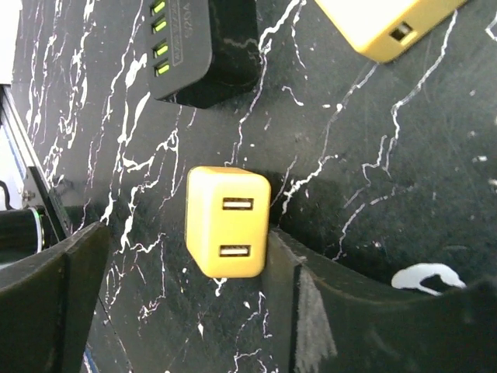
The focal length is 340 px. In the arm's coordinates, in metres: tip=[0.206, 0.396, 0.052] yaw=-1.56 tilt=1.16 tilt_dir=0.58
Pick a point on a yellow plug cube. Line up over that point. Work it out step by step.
Yellow plug cube: at (227, 211)
Where the gripper would land: (185, 229)
Error right in the picture ≈ 0.027 m
Error up in the picture ≈ 0.010 m
Picture right, in the arm's axes = (cos(yaw), sin(yaw)) = (cos(-1.56), sin(-1.56)) = (0.011, -1.000)
Picture up, in the arm's axes = (-sin(yaw), cos(yaw)) = (1.000, 0.011)
Move = error right * picture right + error up * picture up = 0.027 * (0.011, -1.000) + 0.010 * (1.000, 0.011) = (0.010, -0.027) m
Target = tip + move = (0.206, 0.396) + (0.010, -0.027) = (0.216, 0.369) m
Distance to move = sqrt(0.010^2 + (-0.027)^2) = 0.029 m
Lined up before the move (within 0.02 m)? 0.029 >= 0.02, so no
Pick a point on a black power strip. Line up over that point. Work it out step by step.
Black power strip: at (202, 33)
Where the gripper would land: (185, 229)
Error right in the picture ≈ 0.013 m
Error up in the picture ≈ 0.084 m
Picture right, in the arm's axes = (cos(yaw), sin(yaw)) = (cos(-1.56), sin(-1.56)) = (0.011, -1.000)
Picture up, in the arm's axes = (-sin(yaw), cos(yaw)) = (1.000, 0.011)
Move = error right * picture right + error up * picture up = 0.013 * (0.011, -1.000) + 0.084 * (1.000, 0.011) = (0.084, -0.012) m
Target = tip + move = (0.206, 0.396) + (0.084, -0.012) = (0.290, 0.384) m
Distance to move = sqrt(0.084^2 + (-0.012)^2) = 0.085 m
Lined up before the move (within 0.02 m)? 0.085 >= 0.02, so no
